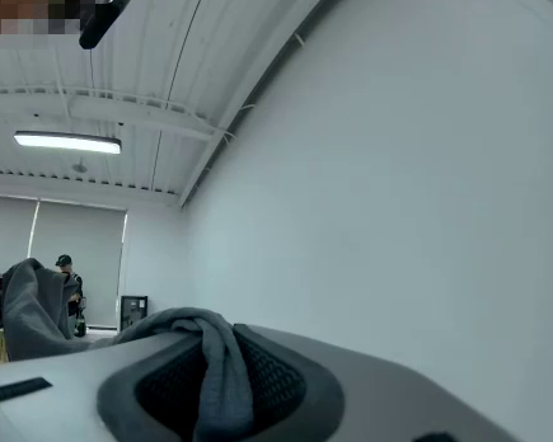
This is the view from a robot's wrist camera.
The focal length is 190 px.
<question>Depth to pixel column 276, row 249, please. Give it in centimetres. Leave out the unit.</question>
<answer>112.2</answer>
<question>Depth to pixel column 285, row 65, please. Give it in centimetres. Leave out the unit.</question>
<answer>122.1</answer>
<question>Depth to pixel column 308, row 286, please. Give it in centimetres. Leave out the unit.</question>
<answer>89.8</answer>
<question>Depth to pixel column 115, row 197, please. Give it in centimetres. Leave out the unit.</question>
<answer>254.4</answer>
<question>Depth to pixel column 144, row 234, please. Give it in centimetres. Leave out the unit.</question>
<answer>269.4</answer>
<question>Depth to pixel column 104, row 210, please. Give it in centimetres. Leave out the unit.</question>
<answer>248.7</answer>
